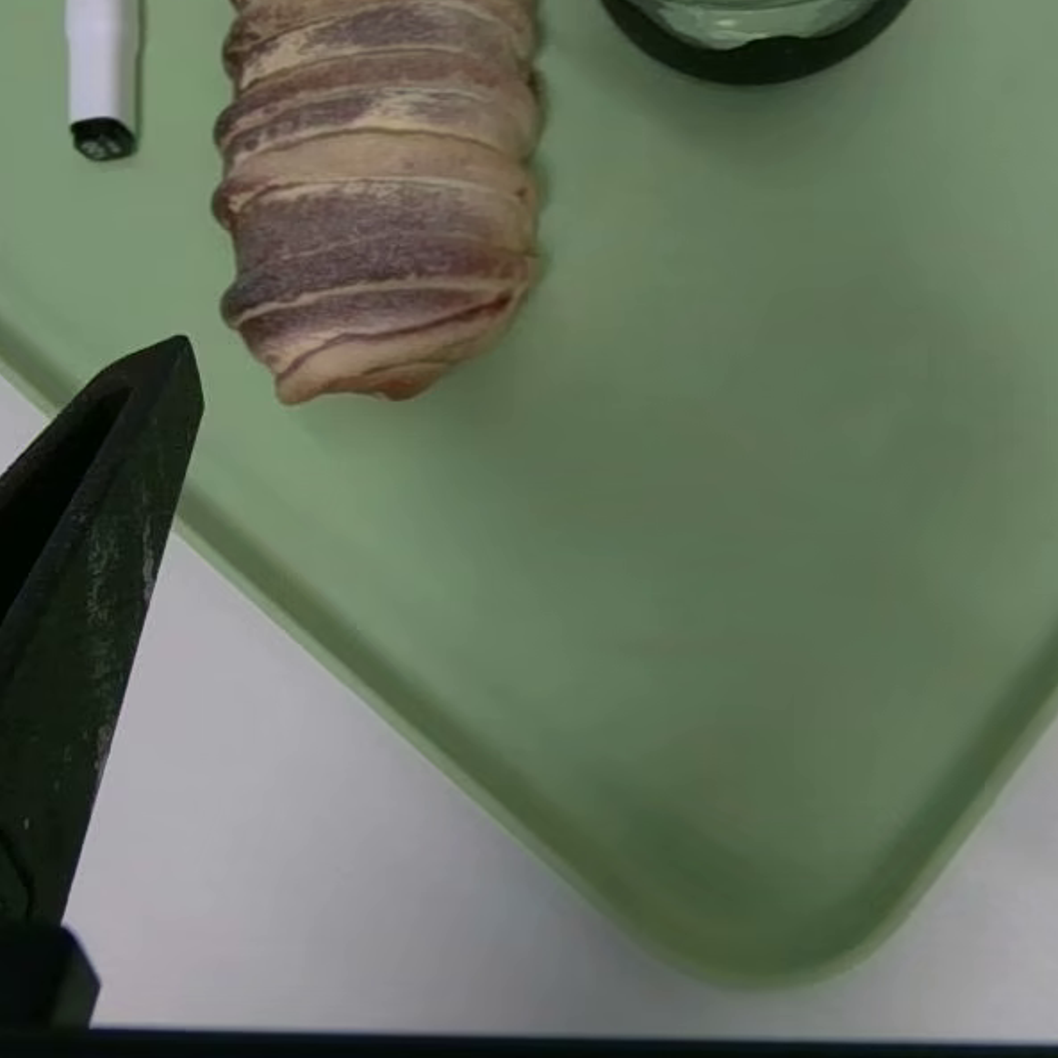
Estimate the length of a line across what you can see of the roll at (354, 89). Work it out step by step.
Real span ~ 6.4 cm
Edges: (232, 89), (539, 89)
Span in the image = 539 - 232 = 307 px
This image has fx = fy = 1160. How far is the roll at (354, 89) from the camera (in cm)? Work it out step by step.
Distance from the camera = focal length * real span / span in the image = 1160 * 6.4 / 307 = 24.2 cm
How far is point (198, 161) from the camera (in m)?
0.28
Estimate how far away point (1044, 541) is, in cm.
22.7
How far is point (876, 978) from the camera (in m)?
0.22
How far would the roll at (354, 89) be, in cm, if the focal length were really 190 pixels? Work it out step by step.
Distance from the camera = focal length * real span / span in the image = 190 * 6.4 / 307 = 4.0 cm
